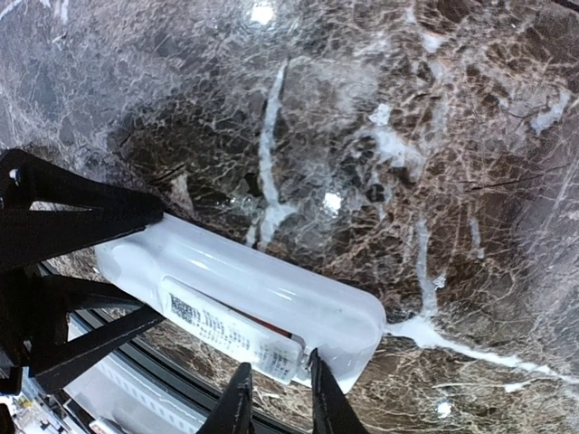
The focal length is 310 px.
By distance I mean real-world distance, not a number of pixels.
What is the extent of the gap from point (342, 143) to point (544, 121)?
2.32 inches

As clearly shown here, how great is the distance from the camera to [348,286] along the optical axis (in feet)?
0.322

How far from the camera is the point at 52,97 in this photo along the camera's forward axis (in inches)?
5.06

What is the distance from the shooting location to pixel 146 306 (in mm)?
135

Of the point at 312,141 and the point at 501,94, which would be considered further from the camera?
the point at 312,141

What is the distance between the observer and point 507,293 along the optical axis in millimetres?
81

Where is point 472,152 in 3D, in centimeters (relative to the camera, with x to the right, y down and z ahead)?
(5.1, -1.8, 7.1)

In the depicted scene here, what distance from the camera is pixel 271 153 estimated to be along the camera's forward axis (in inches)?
3.74

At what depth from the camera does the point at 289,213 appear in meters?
0.101

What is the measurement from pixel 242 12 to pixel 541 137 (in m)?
0.093

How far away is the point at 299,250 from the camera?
0.106 m

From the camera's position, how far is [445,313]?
93 millimetres

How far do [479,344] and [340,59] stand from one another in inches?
4.25

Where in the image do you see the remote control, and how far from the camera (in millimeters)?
(244,303), 98 millimeters

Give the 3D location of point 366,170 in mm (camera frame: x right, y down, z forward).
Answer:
(24, -14, 85)

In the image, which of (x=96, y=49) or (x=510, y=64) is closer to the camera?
(x=510, y=64)

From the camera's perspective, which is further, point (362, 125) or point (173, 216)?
point (173, 216)

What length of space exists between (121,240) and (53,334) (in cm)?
6.0
